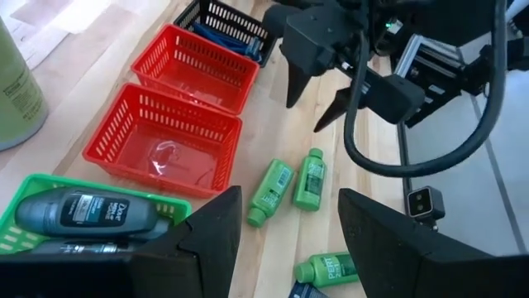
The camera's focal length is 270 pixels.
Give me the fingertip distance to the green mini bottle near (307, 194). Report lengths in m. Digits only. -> 0.269
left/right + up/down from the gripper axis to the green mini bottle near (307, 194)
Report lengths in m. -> right 0.046, down 0.128
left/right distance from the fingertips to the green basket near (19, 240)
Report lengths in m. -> left 0.234
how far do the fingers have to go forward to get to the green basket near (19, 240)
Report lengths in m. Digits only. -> 0.101
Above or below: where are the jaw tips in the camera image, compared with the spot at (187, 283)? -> above
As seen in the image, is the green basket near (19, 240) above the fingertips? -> no
